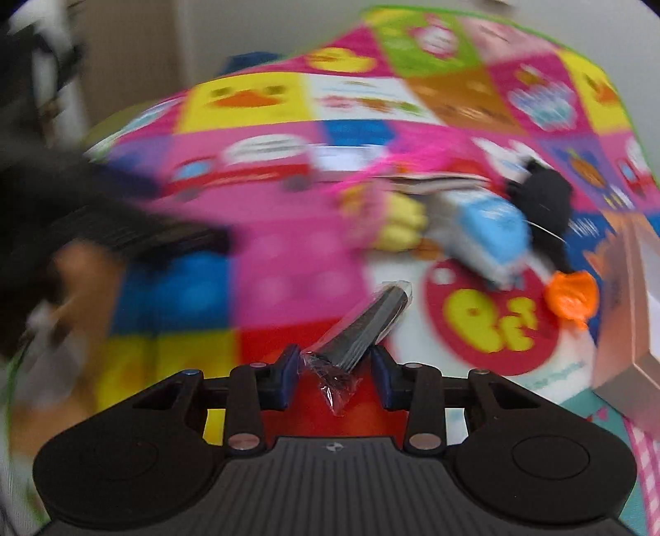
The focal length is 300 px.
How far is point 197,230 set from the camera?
11.8 cm

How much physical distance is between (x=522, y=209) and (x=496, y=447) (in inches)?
9.94

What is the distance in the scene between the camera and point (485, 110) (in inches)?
18.76

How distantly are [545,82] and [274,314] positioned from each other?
0.69m

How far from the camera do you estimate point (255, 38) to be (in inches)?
52.65

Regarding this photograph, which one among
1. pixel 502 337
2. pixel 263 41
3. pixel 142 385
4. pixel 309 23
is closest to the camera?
pixel 142 385

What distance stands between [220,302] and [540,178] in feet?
0.98

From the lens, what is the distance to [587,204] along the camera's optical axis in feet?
1.09

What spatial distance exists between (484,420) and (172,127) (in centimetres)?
46.4

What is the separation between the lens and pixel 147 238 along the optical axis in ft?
0.32

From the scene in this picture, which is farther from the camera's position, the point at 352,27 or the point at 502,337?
the point at 352,27

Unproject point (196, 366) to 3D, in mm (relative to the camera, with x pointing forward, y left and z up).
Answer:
(168, 85, -56)

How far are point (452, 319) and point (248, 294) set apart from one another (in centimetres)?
14.4

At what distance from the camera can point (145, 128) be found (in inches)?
13.63

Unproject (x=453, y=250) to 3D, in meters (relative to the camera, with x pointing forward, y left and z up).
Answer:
(0.235, -0.096, 0.020)

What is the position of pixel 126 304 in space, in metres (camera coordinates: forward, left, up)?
(0.186, 0.155, -0.022)

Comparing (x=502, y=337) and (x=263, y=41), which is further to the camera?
(x=263, y=41)

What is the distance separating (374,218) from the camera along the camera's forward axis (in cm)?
20.3

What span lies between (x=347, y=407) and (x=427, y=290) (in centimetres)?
10.5

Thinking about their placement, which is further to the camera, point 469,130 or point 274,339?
point 469,130

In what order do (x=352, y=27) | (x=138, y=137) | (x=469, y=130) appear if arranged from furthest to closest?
(x=352, y=27)
(x=469, y=130)
(x=138, y=137)

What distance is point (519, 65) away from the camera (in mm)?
443

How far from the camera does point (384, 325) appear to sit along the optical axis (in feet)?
0.48
